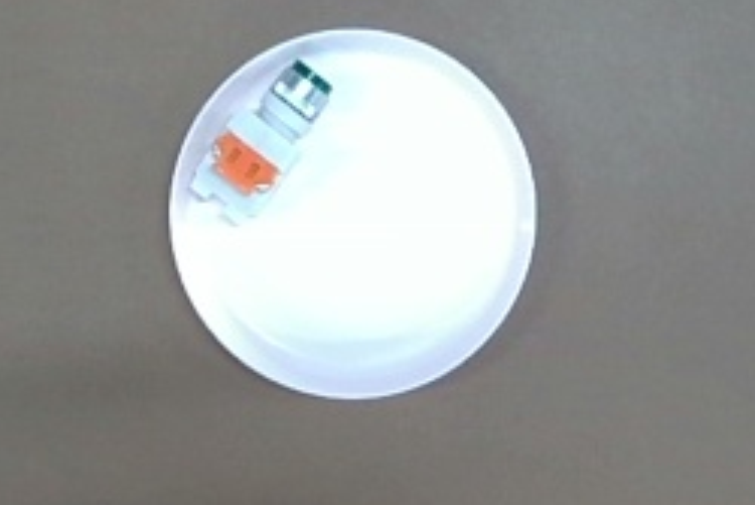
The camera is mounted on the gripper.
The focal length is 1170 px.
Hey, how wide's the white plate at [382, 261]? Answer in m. 0.182
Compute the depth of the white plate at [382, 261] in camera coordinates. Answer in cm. 60.0
